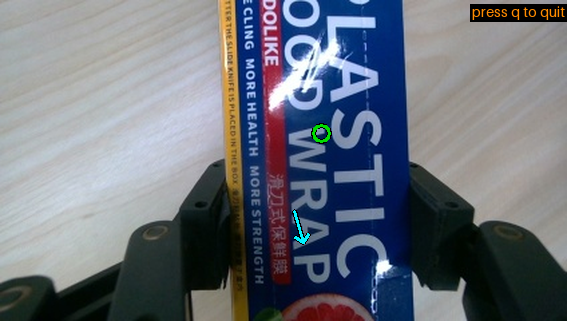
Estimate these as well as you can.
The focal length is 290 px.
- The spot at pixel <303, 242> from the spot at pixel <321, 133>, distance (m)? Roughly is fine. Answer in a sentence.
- As the crow flies, the spot at pixel <303, 242> to the spot at pixel <321, 133> is 0.03 m.
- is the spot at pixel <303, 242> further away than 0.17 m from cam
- No
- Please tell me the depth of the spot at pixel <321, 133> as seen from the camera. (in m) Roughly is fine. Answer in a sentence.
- The camera is separated from the spot at pixel <321, 133> by 0.08 m.
